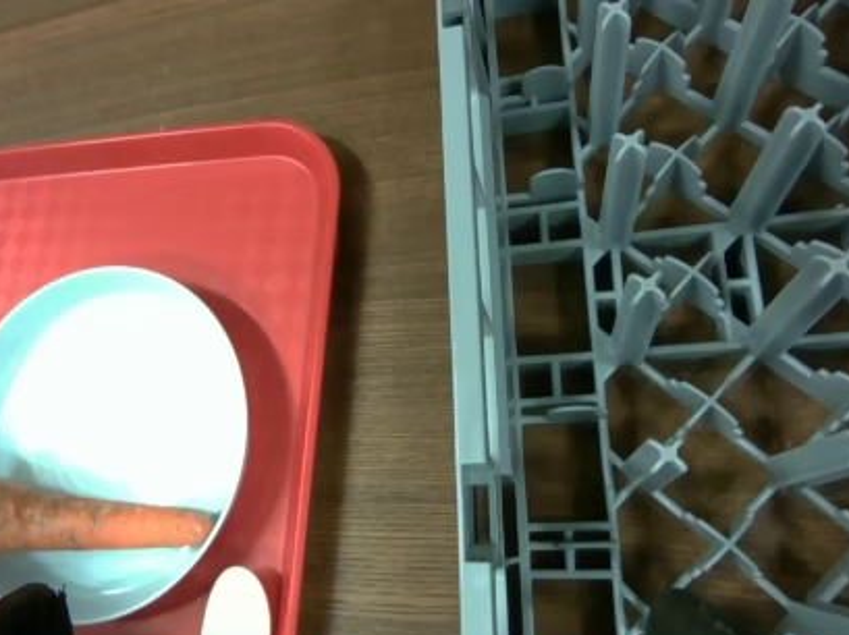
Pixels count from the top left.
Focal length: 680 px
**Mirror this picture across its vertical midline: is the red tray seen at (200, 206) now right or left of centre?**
Right

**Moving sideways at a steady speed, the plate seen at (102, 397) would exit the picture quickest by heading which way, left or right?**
Left

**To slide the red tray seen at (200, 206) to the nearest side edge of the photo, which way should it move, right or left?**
Left

